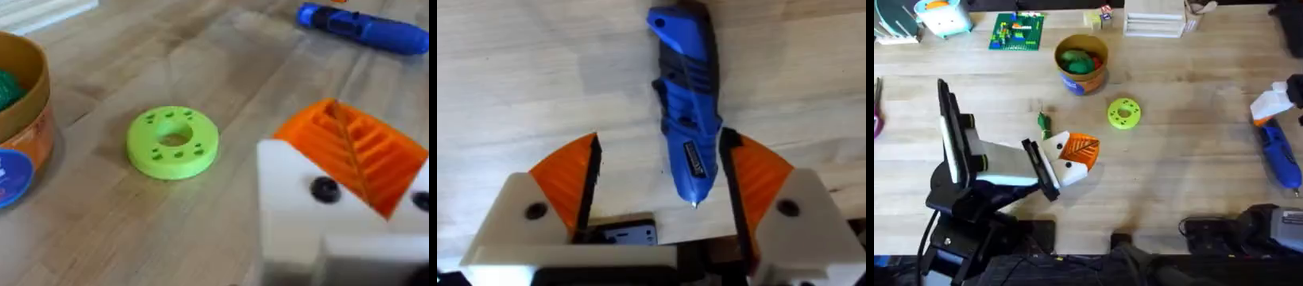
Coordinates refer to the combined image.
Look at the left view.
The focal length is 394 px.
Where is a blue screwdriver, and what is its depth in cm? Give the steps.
Location: (365, 24)
Endpoints: (362, 44), (369, 15)
Size in pixels = sqrt((369 - 362)^2 + (44 - 15)^2) = 30 px
True size: about 4.6 cm
Distance = focal length * true size / size in pixels = 394 * 4.6 / 30 = 60.4 cm
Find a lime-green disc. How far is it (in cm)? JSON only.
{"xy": [173, 141], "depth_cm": 39.4}
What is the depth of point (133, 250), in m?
0.303
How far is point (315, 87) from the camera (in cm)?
51.0
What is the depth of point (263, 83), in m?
0.504
